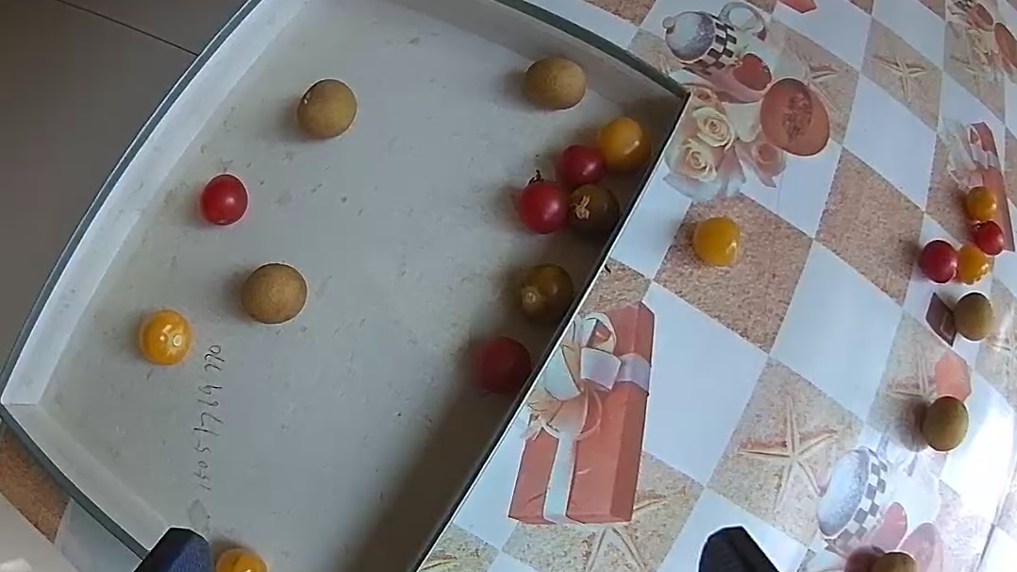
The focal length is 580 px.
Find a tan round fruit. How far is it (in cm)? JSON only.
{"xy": [276, 289], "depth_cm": 22.1}
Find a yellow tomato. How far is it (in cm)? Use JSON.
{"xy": [166, 331], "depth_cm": 22.6}
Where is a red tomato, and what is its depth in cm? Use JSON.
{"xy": [224, 199], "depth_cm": 23.4}
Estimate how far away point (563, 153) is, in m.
0.238
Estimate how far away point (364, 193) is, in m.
0.249
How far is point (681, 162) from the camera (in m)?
0.250
